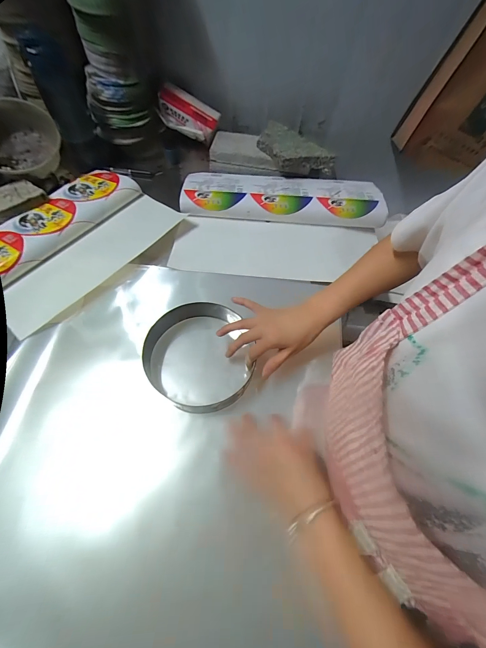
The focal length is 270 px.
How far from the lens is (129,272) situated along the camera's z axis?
0.570m

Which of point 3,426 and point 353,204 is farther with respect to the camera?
point 353,204

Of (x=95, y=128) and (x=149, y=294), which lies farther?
(x=95, y=128)

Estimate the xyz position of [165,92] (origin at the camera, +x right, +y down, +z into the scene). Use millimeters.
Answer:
(-207, -619, 732)

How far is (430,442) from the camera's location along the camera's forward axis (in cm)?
19.4

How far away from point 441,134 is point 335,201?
0.349 m

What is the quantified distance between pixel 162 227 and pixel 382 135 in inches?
26.75

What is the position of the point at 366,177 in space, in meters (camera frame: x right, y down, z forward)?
(0.405, -0.481, 0.898)

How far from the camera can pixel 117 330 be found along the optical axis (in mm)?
523

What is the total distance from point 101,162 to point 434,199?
825mm

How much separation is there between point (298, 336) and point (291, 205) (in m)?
0.380

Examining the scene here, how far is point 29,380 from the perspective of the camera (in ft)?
1.519

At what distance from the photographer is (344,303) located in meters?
0.420

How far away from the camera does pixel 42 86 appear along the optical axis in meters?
0.607

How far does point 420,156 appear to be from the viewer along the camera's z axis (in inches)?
29.52

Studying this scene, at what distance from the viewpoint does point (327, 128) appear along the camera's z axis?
791 mm

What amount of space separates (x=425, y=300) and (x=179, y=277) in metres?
0.451

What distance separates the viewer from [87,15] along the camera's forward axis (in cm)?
56.9

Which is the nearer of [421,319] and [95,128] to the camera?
[421,319]

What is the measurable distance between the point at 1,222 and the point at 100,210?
0.694 feet

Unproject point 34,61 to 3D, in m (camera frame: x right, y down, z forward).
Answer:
(-0.431, -0.543, 0.565)

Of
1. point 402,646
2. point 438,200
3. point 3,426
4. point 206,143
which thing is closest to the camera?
point 402,646

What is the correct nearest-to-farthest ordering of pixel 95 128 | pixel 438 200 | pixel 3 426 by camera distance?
pixel 438 200 < pixel 3 426 < pixel 95 128
